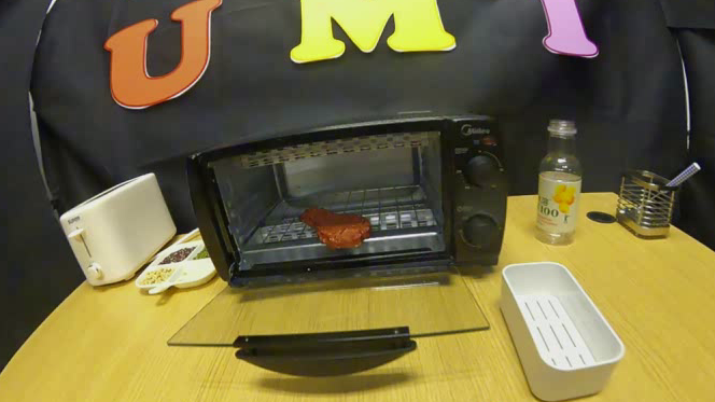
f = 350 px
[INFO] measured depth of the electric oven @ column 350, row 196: 22.8 inches
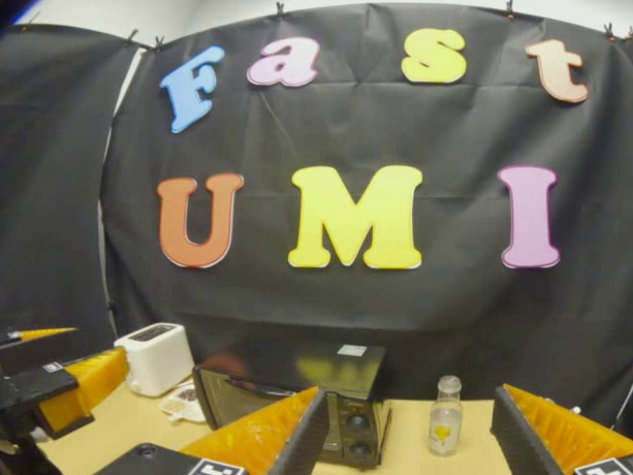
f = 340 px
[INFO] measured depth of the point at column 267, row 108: 37.6 inches
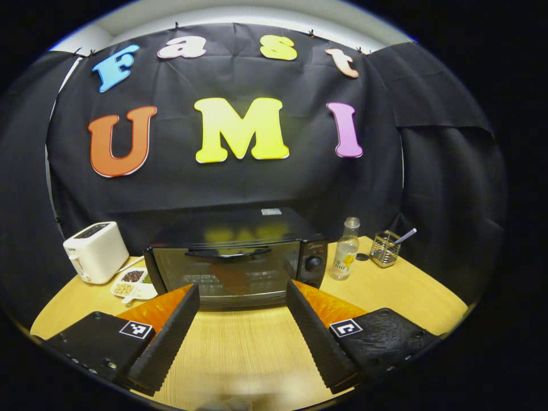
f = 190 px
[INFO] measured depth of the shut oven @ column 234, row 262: 11.1 inches
